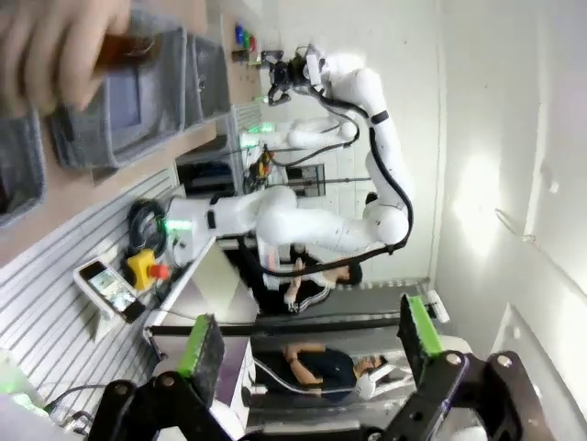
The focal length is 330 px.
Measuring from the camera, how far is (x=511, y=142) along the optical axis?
6.528 feet

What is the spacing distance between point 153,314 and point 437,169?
3.357 meters

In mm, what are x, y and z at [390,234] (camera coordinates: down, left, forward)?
(24, -258, 863)

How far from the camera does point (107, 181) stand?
49.5 centimetres

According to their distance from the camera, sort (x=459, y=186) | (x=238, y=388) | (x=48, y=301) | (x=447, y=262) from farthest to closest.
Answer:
(x=447, y=262) > (x=459, y=186) > (x=238, y=388) > (x=48, y=301)

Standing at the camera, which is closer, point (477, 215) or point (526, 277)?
point (526, 277)

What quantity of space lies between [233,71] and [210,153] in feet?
1.878

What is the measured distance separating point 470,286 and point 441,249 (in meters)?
0.795

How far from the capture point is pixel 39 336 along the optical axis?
0.430 metres

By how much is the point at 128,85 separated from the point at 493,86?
8.417 ft

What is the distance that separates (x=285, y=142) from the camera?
6.991ft

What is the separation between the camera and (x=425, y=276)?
388.7 cm

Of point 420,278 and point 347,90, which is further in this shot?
point 420,278

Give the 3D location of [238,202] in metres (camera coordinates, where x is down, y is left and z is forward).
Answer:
(-0.068, 0.163, 0.966)

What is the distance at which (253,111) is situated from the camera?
2.601 m

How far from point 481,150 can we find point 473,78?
25.07 inches

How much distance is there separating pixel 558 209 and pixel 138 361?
2.186 m

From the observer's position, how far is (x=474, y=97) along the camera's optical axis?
2.462 meters

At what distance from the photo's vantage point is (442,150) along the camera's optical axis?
10.841 ft

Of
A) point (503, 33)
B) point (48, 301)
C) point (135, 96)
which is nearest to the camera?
point (48, 301)

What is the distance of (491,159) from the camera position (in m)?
2.337

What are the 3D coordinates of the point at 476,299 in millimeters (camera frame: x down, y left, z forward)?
(684, -1706, 2733)

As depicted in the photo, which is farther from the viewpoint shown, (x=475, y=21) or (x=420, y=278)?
(x=420, y=278)
